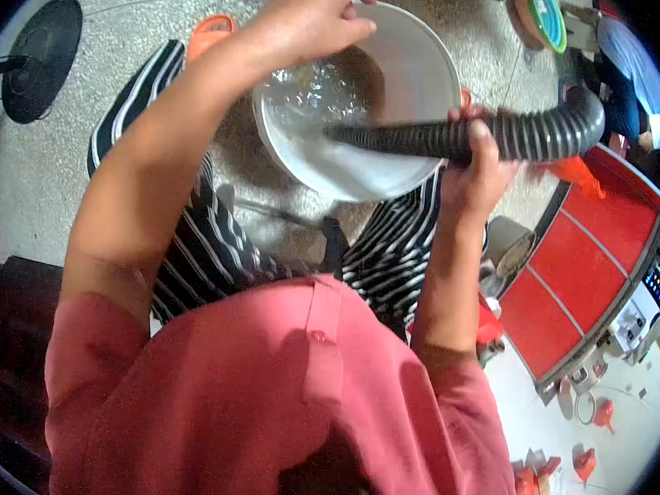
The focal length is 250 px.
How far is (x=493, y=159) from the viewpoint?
164 mm

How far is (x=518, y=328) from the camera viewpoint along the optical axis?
154.0 centimetres

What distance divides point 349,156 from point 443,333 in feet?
1.168

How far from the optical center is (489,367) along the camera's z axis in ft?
3.932

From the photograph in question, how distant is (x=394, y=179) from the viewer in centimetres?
38.9

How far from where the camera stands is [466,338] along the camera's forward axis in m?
0.262

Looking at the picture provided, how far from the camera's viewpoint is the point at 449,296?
255 mm

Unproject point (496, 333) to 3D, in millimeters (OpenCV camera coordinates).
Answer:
(534, 265, 644)

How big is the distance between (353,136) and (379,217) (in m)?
0.184

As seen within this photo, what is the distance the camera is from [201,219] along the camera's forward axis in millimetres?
234

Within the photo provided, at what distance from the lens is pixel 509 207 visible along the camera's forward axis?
1.006 meters

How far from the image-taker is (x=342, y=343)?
20.9 centimetres

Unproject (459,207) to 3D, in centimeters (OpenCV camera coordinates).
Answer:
(12.3, -3.9, 21.7)

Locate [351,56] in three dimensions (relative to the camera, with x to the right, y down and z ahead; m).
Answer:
(0.050, -0.406, 0.423)
